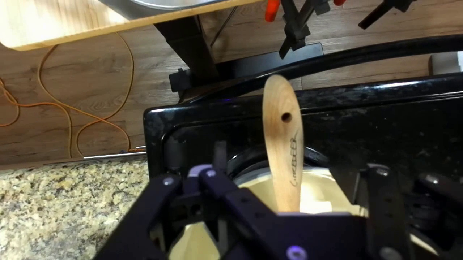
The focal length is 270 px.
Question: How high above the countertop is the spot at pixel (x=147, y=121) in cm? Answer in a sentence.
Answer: Its height is 7 centimeters.

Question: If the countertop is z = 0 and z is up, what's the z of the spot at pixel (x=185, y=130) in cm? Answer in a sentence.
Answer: Its height is 6 centimeters.

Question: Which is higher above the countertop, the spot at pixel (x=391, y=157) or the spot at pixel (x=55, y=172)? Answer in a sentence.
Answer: It's the spot at pixel (x=391, y=157).

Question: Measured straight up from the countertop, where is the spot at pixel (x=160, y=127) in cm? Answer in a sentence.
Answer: Its height is 7 centimeters.

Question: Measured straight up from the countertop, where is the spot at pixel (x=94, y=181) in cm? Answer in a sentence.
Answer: Its height is 0 centimeters.

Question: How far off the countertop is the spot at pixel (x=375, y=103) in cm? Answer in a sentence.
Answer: It's 7 centimeters up.

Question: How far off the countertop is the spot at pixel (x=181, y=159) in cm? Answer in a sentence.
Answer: It's 6 centimeters up.

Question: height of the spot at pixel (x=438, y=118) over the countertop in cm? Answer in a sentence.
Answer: It's 7 centimeters up.

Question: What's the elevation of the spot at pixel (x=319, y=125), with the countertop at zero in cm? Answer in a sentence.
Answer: It's 6 centimeters up.

